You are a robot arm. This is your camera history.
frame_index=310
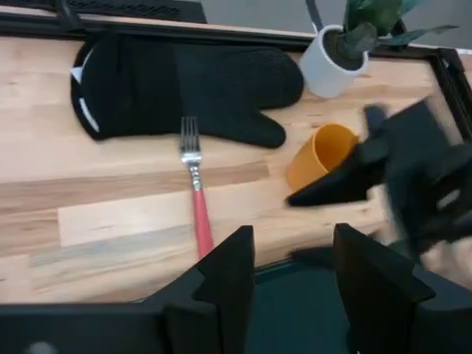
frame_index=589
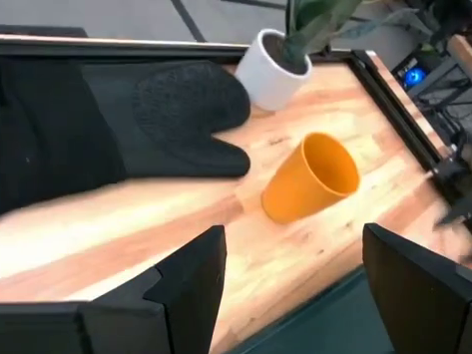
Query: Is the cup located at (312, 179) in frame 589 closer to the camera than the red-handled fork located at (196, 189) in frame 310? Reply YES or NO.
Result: YES
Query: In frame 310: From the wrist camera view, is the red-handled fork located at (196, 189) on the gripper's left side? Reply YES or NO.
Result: YES
